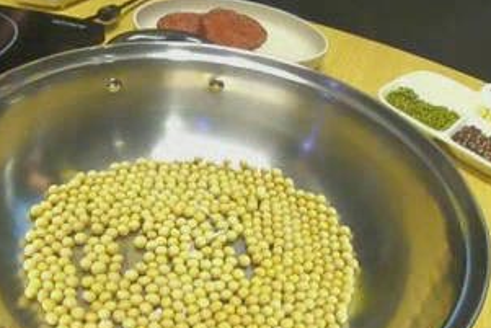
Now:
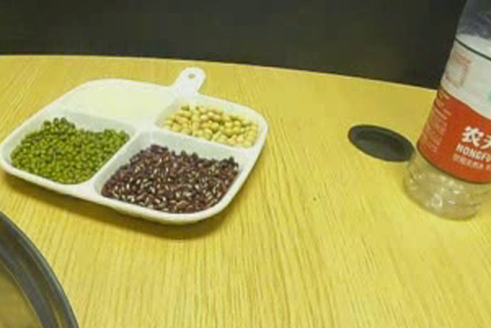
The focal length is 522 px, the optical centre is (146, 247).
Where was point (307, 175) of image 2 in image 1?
out of view
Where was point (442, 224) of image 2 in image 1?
out of view
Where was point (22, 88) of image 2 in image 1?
[362, 59]
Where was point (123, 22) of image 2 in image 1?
[440, 34]
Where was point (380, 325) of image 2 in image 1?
out of view
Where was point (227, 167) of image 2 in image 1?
out of view
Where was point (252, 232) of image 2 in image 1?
out of view
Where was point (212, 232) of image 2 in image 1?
out of view
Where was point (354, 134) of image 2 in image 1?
out of view
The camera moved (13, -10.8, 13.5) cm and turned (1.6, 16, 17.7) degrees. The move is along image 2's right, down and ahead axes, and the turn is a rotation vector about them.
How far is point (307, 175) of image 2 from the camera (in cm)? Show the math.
Same point in image 1: out of view, so can't triangulate
Depth ~ 35.6 cm
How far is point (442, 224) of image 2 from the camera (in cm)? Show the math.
Same point in image 1: out of view, so can't triangulate
Depth ~ 31.9 cm
